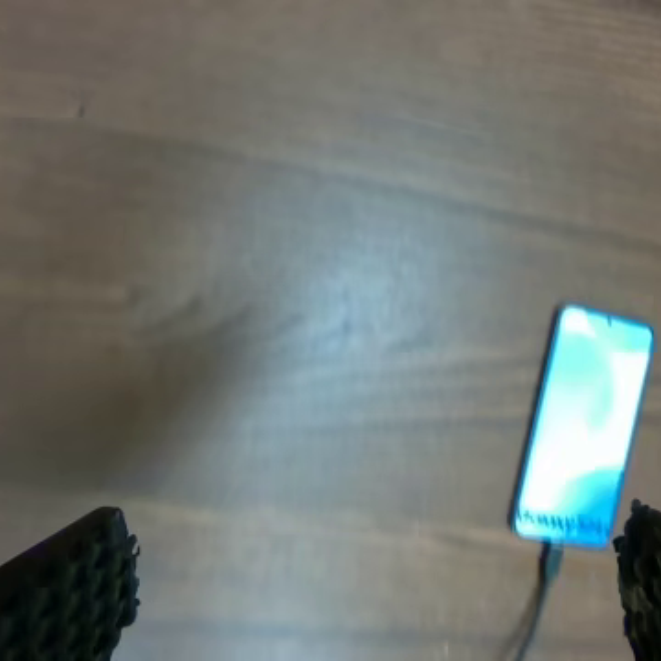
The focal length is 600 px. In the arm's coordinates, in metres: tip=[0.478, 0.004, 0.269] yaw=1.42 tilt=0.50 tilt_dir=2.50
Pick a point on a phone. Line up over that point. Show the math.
Phone: pixel (586, 426)
Going straight down, the gripper lands at: (246, 377)
Offset right in the picture ≈ 0.226 m
Offset up in the picture ≈ -0.035 m
Picture right, in the arm's axes = (cos(yaw), sin(yaw)) = (cos(1.42), sin(1.42)) = (0.150, 0.989)
Picture up, in the arm's axes = (-sin(yaw), cos(yaw)) = (-0.989, 0.150)
Move = offset right × picture right + offset up × picture up = 0.226 × (0.150, 0.989) + (-0.035) × (-0.989, 0.150) = (0.069, 0.218) m
Target = tip + move = (0.478, 0.004) + (0.069, 0.218) = (0.547, 0.222) m
Length of the move = √(0.069² + 0.218²) = 0.229 m
Lined up before moving (within 0.02 m)? 0.229 ≥ 0.02, so no
